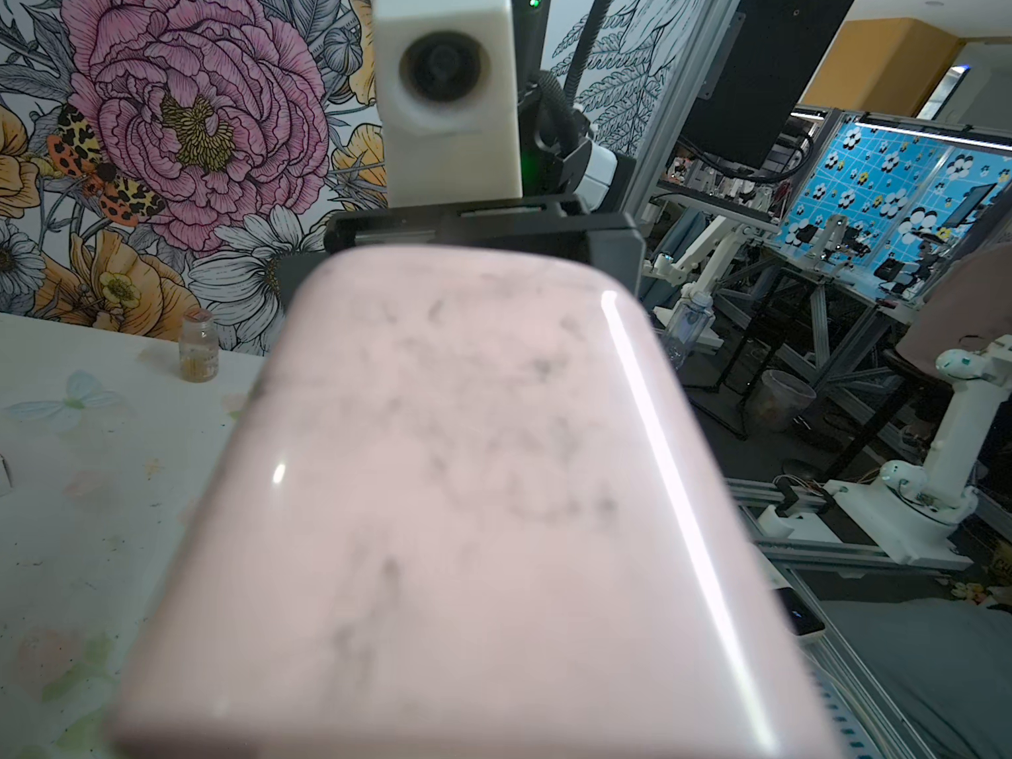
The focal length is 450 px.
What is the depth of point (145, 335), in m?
0.783
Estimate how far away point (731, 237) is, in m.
1.187
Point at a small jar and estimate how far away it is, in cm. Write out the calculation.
Pixel: (198, 341)
Edges: (198, 308), (198, 382)
Apparent size = 382 − 308 = 74 px
Physical size ≈ 10.5 cm
Depth = focal length × physical size / apparent size = 450 × 10.5 / 74 = 63.9 cm
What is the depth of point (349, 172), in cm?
67.9
